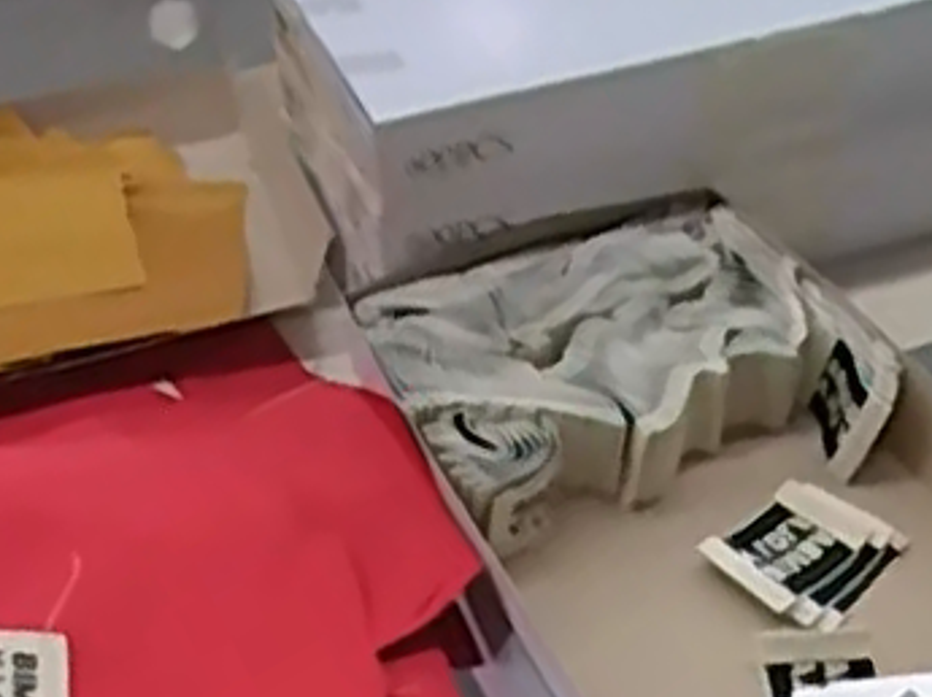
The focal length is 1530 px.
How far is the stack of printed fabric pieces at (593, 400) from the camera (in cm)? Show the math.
Edges: (416, 429), (876, 329)
True size: about 17.1 cm
Size in pixels = sqrt((876 - 416)^2 + (429 - 329)^2) = 471 px
Distance = focal length * true size / size in pixels = 1530 * 17.1 / 471 = 55.5 cm
